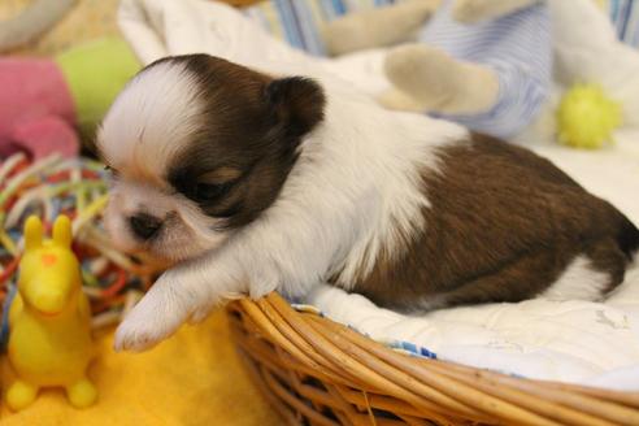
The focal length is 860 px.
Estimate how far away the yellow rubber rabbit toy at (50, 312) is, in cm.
26.7
